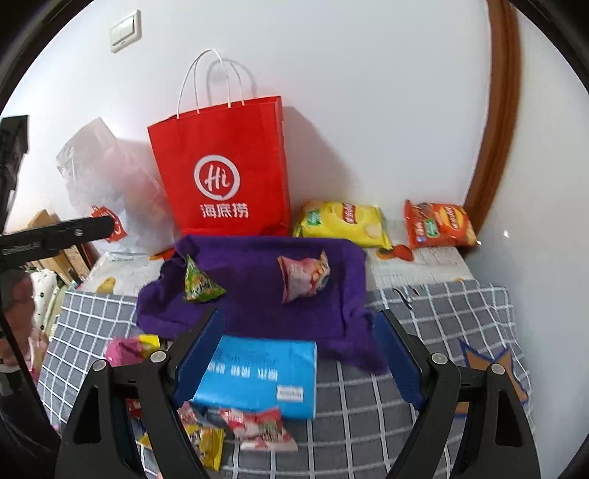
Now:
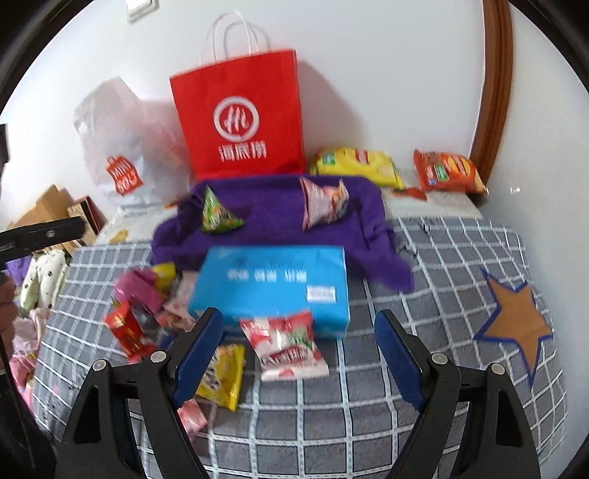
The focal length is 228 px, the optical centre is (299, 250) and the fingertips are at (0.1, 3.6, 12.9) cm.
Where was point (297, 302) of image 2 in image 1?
[268, 398]
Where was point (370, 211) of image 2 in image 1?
[351, 284]
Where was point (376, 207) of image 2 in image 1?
[358, 280]
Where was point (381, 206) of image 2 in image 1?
[363, 277]
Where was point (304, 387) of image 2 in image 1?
[276, 458]
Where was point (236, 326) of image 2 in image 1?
[216, 407]
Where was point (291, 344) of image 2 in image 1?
[263, 432]
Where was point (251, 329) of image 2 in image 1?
[228, 417]
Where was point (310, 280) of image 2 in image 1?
[281, 378]
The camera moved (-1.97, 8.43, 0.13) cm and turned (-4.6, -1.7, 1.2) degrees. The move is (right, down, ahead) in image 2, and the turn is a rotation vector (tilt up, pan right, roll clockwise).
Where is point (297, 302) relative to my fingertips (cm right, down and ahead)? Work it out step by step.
Match in image 1: (268, 398)
Lens distortion: too large to triangulate
Depth by eye ≈ 19.6 cm
Right of the camera = (x - centre x) * depth / focal length = (297 - 299) * 19.6 / 228 = -0.2 cm
Down from the camera = (y - centre y) * depth / focal length = (302 - 250) * 19.6 / 228 = 4.5 cm
From the fingertips = (right, down, depth) - fingertips = (-0.2, 4.5, 19.6) - (0.1, 3.6, 12.9) = (-0.3, 0.9, 6.7) cm
Would the fingertips close on that exact spot? no
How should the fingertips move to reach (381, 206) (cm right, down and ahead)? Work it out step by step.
Match in image 1: (363, 277)
Lens distortion: too large to triangulate
Depth by eye ≈ 32.8 cm
Right of the camera ≈ 12.7 cm
Down from the camera ≈ -6.8 cm
From the fingertips = (right, down, depth) - fingertips = (12.7, -6.8, 32.8) - (0.1, 3.6, 12.9) = (12.6, -10.4, 19.9) cm
Would the fingertips close on that exact spot? no
